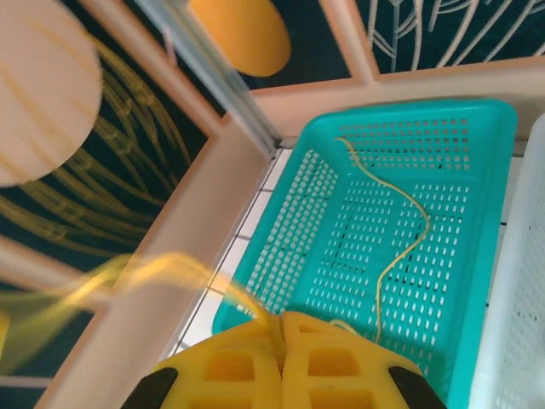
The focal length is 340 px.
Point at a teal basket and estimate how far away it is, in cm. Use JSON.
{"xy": [334, 226], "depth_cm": 50.3}
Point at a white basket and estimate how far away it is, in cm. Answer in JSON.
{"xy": [509, 370], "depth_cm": 25.9}
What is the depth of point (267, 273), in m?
0.440
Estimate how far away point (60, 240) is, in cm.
46.6
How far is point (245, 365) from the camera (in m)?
0.071
